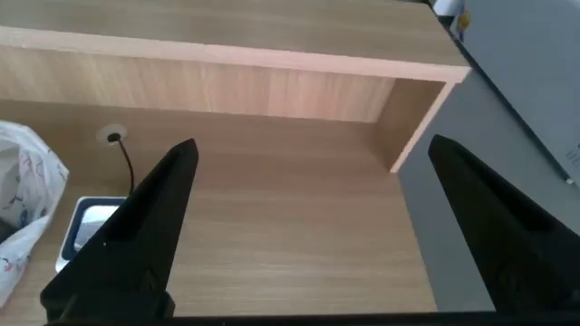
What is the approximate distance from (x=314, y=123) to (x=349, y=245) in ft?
0.938

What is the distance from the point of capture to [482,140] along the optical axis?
1.847 metres

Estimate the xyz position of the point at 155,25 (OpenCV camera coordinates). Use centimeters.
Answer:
(-16.6, -16.8, 36.6)

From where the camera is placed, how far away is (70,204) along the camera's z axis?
49.8 cm

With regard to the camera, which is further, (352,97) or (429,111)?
(352,97)

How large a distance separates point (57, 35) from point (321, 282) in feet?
1.595

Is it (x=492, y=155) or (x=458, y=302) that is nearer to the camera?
(x=458, y=302)

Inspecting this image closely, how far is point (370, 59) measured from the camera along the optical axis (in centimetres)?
39.7

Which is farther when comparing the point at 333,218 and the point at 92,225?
the point at 333,218

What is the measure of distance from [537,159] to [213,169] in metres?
2.071

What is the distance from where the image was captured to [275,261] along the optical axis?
0.490 m

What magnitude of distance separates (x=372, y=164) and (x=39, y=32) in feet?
1.898

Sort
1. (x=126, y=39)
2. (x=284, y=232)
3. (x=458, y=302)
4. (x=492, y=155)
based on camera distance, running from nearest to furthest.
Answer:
1. (x=126, y=39)
2. (x=284, y=232)
3. (x=458, y=302)
4. (x=492, y=155)

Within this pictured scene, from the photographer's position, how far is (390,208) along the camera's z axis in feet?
1.916

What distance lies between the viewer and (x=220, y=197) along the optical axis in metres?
0.545

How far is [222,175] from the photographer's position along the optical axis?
1.884 ft

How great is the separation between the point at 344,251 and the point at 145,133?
457 millimetres

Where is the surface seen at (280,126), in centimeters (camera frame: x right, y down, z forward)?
(-2.0, -7.9, 67.3)

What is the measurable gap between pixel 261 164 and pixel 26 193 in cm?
38.7

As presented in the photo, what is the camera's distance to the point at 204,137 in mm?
626

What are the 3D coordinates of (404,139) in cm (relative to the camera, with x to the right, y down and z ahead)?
(21.5, -4.0, 55.5)

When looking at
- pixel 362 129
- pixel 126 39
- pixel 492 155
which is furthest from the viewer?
pixel 492 155

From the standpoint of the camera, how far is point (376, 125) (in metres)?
0.687
